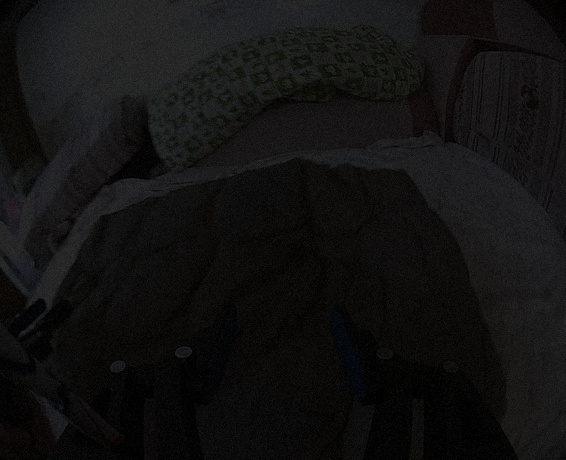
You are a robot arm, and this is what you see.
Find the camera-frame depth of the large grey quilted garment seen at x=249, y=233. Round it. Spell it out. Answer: Nineteen centimetres
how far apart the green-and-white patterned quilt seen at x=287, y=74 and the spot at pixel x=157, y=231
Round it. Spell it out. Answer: Forty-one centimetres
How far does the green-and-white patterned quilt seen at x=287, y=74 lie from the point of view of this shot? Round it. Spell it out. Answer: Forty-one centimetres
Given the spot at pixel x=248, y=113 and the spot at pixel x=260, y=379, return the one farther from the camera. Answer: The spot at pixel x=248, y=113
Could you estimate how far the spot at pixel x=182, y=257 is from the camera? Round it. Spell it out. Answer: Nineteen centimetres
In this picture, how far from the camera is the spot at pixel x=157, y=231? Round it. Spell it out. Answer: Twenty-two centimetres
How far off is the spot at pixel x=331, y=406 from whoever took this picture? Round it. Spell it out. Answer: Ten centimetres
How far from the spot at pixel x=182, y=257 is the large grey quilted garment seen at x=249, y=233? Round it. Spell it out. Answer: Six centimetres
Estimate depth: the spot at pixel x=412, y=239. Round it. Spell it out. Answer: Seventeen centimetres
